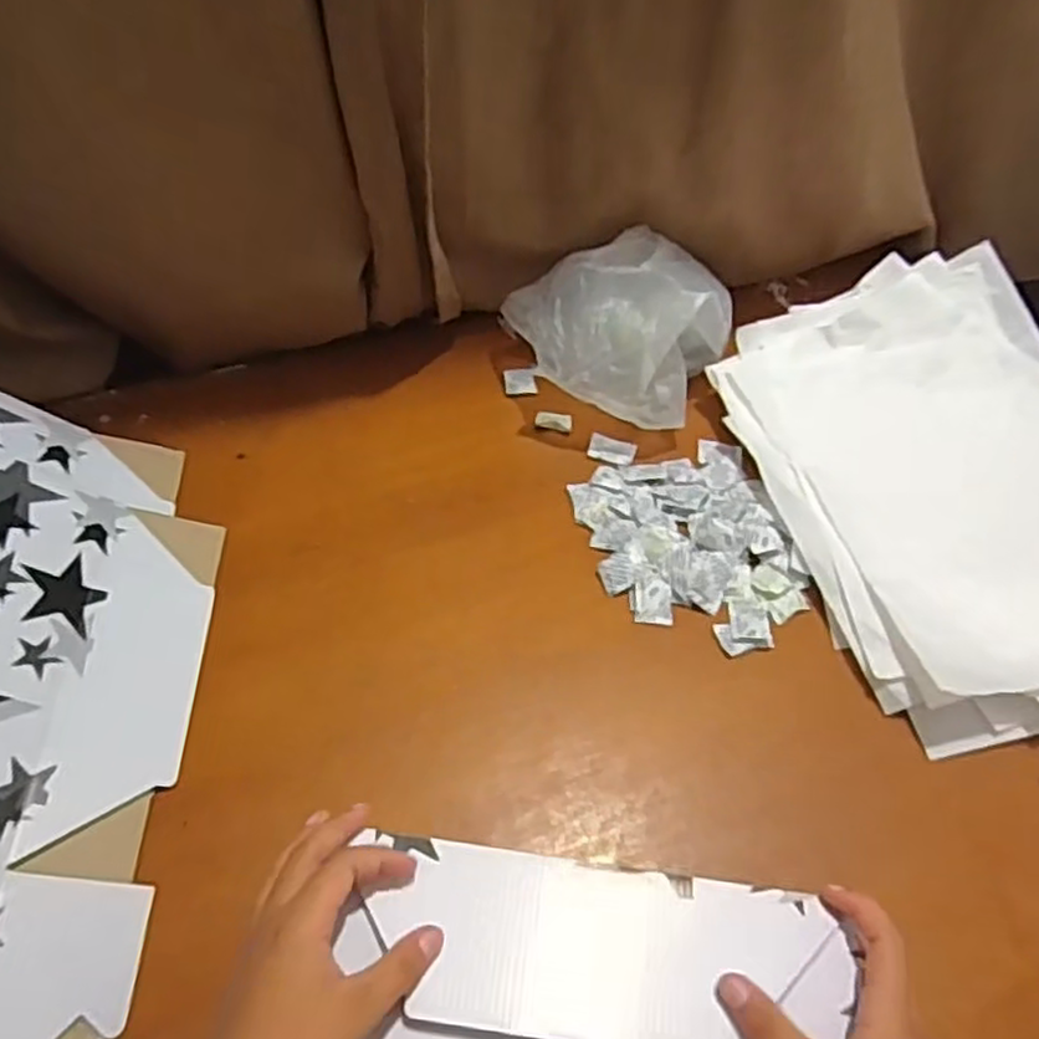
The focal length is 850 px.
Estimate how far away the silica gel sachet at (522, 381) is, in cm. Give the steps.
Edges: (503, 382), (536, 382)
Physical span ≈ 3.2 cm
Apparent span = 536 - 503 = 33 px
Depth = focal length * physical span / apparent span = 850 * 3.2 / 33 = 82.4 cm
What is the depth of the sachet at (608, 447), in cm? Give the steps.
Edges: (588, 444), (635, 458)
Physical span ≈ 4.5 cm
Apparent span = sqrt((635 - 588)^2 + (458 - 444)^2) = 49 px
Depth = focal length * physical span / apparent span = 850 * 4.5 / 49 = 78.1 cm
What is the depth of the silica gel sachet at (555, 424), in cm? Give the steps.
Edges: (534, 419), (572, 425)
Physical span ≈ 3.6 cm
Apparent span = sqrt((572 - 534)^2 + (425 - 419)^2) = 38 px
Depth = focal length * physical span / apparent span = 850 * 3.6 / 38 = 80.5 cm
